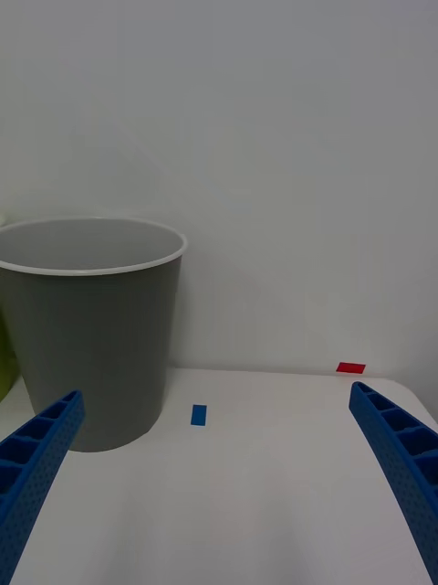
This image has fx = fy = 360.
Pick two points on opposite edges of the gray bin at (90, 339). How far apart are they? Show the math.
Physical size ≈ 28.4 cm
Opposite edges: (93, 218), (93, 452)
Size in the image = 452 - 218 = 234 px
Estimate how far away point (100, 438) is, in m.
0.397
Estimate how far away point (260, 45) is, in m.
0.393
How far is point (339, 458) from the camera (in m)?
0.424
